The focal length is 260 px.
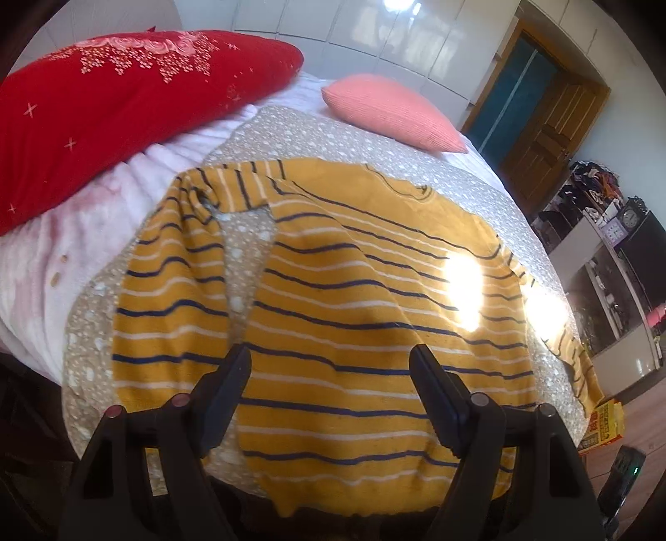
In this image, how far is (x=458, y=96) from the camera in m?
1.563

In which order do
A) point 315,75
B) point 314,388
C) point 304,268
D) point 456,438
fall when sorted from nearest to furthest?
point 456,438 → point 314,388 → point 304,268 → point 315,75

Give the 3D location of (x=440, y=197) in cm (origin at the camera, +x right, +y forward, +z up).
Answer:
(21.0, 44.2, 15.6)

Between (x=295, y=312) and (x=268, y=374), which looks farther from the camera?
(x=295, y=312)

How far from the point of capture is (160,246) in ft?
0.640

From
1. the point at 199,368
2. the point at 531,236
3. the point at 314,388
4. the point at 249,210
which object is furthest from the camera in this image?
the point at 531,236

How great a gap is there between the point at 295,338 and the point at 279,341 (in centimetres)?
1.4

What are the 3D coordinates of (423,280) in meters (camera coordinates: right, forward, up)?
(0.114, 0.301, -0.002)

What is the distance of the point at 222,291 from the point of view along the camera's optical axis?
0.212m

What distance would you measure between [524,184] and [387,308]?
307.4cm

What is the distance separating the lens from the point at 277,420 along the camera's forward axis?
16.2 centimetres

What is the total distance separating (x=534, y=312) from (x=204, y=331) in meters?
0.502

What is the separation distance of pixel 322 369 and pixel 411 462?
116 mm

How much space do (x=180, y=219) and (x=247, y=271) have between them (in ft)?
0.292

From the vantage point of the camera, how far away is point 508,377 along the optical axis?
240 mm

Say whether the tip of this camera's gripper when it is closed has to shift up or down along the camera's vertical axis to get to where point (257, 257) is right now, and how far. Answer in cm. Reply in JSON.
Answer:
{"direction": "up", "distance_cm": 5.7}

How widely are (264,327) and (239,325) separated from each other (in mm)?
23

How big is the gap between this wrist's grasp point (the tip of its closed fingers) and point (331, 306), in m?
0.099

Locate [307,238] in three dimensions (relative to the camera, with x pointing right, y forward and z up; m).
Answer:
(-0.024, 0.267, 0.043)

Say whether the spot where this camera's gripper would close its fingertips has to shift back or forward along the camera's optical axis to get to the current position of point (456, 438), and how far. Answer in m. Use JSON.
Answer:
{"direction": "back", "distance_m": 0.067}

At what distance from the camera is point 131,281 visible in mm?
177

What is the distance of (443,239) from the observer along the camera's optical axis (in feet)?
1.215

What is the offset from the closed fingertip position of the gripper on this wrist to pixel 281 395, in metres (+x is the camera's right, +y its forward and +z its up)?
(-0.035, 0.040, -0.050)

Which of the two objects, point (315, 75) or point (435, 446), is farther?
point (315, 75)

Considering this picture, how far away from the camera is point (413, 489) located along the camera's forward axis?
15.6 cm

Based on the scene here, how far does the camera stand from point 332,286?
0.777 feet

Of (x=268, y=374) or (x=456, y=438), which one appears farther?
(x=268, y=374)
